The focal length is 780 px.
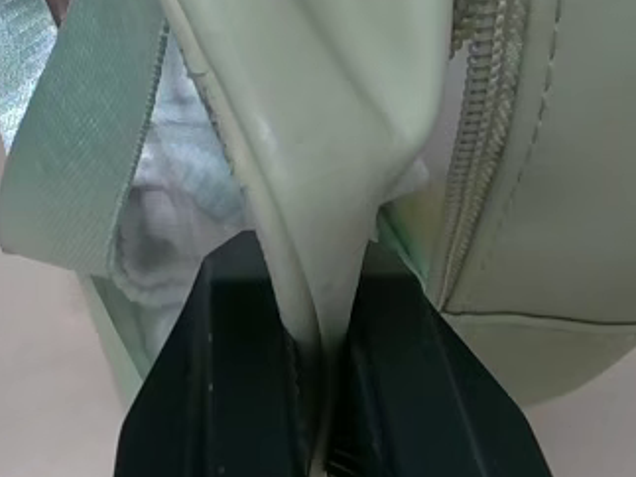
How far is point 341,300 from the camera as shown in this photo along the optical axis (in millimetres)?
70

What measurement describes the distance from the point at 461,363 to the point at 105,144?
73mm

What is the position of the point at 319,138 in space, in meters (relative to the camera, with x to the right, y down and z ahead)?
(0.000, -0.009, 0.070)

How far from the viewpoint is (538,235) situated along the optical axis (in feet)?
0.32

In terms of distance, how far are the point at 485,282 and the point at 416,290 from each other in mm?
29

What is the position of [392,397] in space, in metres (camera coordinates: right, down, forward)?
(0.006, 0.013, 0.065)

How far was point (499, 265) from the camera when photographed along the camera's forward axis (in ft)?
0.33

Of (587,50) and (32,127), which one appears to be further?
(32,127)

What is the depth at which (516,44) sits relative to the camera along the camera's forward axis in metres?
0.08

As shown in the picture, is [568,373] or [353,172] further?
[568,373]

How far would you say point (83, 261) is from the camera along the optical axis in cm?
13.8

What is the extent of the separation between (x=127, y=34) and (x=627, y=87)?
0.200 ft

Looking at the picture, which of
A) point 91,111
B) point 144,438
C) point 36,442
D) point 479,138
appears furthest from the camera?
point 36,442

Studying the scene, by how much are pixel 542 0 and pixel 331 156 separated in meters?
0.03

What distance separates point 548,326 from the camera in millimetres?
113

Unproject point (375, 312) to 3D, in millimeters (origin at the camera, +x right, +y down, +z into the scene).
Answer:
(5, 6, 71)

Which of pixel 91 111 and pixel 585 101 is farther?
pixel 91 111

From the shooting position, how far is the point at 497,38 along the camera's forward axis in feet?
0.26

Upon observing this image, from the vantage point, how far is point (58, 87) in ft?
0.39

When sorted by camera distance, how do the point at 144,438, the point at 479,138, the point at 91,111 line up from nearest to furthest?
the point at 144,438, the point at 479,138, the point at 91,111

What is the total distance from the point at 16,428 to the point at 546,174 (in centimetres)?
15.1

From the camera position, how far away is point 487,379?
0.228 feet
